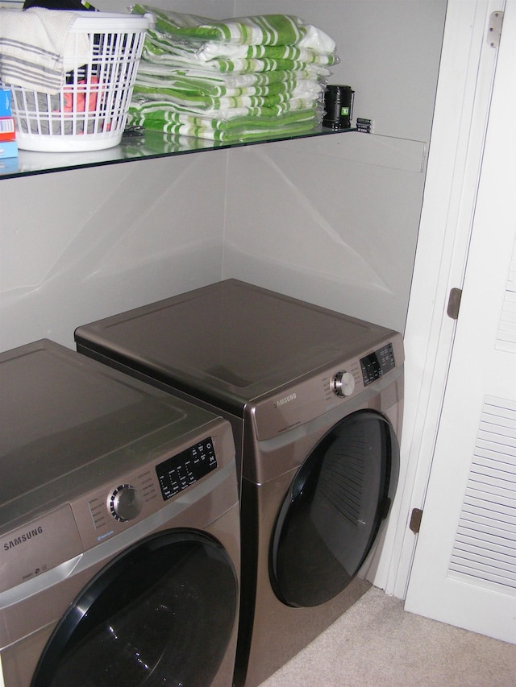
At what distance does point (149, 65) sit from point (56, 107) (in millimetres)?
425

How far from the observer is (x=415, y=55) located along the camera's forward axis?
1801 mm

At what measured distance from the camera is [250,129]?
166 cm

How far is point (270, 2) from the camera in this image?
1.99m

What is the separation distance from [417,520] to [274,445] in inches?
31.9

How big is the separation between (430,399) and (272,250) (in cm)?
64

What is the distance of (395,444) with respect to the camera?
1971 millimetres

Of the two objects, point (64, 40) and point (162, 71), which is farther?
point (162, 71)

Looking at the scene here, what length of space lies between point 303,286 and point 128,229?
56cm

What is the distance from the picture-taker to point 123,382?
159 centimetres

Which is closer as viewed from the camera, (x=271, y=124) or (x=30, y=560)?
(x=30, y=560)

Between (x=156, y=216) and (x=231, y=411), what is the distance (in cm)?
72

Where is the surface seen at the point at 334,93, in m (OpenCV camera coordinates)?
(0.19, -0.64, 1.87)

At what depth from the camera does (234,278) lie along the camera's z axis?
90.5 inches

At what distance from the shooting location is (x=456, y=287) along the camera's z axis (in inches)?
74.8

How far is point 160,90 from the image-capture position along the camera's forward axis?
163 cm

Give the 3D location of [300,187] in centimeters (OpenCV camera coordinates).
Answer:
(12, -45, 210)

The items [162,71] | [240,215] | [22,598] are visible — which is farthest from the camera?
[240,215]

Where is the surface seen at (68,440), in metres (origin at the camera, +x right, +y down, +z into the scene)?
(-0.35, 0.18, 1.36)

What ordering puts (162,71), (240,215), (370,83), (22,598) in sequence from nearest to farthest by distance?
(22,598) → (162,71) → (370,83) → (240,215)

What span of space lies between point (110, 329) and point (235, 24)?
0.77m

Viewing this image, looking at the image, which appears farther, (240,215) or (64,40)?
(240,215)

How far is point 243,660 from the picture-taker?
178cm
